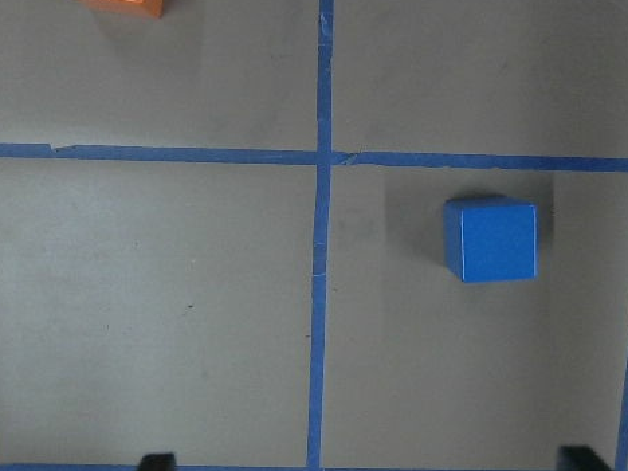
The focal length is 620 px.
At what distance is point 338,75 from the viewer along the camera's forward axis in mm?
434

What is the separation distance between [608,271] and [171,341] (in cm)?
32.6

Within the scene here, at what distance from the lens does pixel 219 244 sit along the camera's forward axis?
0.450 metres

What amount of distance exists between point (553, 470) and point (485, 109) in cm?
28.1

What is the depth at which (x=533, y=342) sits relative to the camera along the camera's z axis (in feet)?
1.525

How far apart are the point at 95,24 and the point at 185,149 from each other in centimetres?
10.2

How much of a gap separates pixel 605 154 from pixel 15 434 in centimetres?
48.0

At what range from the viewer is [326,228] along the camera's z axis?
44.9 cm

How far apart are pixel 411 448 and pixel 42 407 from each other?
0.916ft

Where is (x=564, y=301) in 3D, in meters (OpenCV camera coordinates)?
(0.185, 0.049, 0.460)

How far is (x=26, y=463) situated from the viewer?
1.549 feet

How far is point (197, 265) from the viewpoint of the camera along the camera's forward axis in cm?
45.2

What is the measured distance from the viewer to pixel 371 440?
47.4 cm

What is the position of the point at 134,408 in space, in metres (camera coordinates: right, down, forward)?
(-0.134, 0.130, 0.467)

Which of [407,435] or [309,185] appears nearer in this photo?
[309,185]

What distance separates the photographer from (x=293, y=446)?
1.553ft

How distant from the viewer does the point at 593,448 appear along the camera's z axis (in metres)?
0.478

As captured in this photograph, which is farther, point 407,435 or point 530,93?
point 407,435

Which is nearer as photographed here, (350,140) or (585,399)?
(350,140)

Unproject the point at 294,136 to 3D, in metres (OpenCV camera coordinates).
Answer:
(-0.014, -0.070, 0.439)

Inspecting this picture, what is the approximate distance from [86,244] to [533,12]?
0.353 metres
